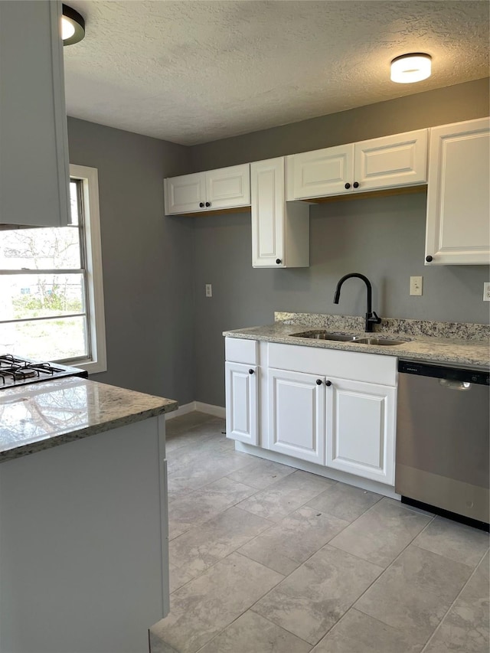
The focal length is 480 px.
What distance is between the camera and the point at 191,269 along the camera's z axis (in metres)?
4.39

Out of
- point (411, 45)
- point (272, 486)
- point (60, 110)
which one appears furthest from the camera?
point (272, 486)

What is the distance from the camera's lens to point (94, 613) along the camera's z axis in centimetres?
151

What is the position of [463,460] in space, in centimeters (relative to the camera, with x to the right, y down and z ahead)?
(110, 67, 244)

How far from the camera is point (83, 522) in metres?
1.47

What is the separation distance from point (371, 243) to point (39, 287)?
7.64ft

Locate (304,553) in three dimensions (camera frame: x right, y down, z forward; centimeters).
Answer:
(28, 108, 230)

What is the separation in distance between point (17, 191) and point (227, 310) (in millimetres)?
2900

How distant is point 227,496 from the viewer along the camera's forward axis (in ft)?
9.39

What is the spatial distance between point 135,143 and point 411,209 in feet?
7.16

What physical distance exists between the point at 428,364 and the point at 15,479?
6.53 ft

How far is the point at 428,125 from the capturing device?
2.99 metres

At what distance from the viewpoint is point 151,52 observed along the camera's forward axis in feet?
7.82

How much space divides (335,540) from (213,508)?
70cm

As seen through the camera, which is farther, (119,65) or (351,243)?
(351,243)

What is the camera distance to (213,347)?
4.33m

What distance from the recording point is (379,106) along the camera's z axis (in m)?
3.17

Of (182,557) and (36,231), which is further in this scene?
(36,231)

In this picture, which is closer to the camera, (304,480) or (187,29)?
(187,29)

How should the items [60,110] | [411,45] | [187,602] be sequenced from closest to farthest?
[60,110] < [187,602] < [411,45]

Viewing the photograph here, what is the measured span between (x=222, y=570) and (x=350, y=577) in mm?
564

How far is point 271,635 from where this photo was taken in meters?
1.79

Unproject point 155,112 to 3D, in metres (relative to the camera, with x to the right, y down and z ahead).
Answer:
(-0.61, -1.46, 3.30)
